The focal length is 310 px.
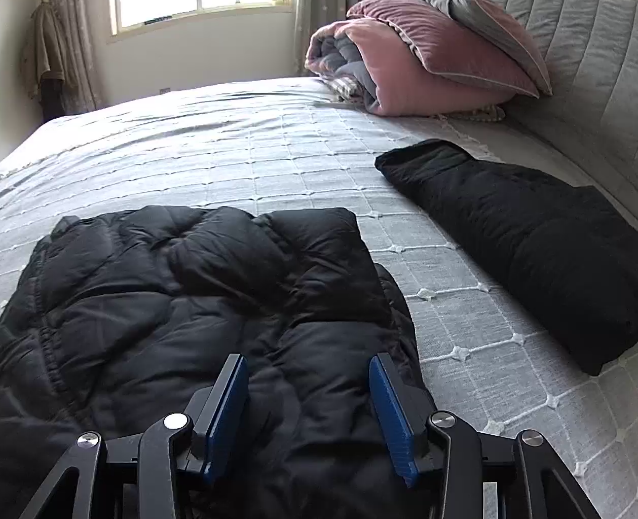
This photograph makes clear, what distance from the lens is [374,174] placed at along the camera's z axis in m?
0.500

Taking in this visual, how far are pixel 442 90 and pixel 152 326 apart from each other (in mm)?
896

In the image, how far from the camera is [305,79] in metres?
1.225

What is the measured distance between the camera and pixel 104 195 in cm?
45.0

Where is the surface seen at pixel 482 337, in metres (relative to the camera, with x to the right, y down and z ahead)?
(0.155, 0.071, 0.260)

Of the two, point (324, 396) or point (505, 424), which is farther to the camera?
point (505, 424)

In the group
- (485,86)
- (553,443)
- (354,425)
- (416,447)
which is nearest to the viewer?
(416,447)

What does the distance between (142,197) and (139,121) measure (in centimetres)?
56.1

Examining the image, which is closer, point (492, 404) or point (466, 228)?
point (492, 404)

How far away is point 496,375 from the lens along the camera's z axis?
229mm

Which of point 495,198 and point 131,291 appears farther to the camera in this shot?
point 495,198

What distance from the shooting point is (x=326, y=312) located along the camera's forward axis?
13.7cm

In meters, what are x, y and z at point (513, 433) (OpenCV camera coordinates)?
(0.157, 0.135, 0.186)

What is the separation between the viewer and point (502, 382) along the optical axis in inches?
8.76

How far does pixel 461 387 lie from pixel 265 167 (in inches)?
17.23

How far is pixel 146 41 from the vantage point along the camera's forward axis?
1.629 meters

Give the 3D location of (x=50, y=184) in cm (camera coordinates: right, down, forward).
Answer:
(-61.9, -18.7, 51.2)

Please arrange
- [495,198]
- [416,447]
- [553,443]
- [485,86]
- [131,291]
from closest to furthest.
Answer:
[416,447]
[131,291]
[553,443]
[495,198]
[485,86]

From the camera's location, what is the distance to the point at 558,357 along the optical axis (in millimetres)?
229

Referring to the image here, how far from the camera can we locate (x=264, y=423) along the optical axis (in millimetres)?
97

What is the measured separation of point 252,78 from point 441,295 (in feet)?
7.439

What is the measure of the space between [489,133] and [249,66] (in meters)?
1.862

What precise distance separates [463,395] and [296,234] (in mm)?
185
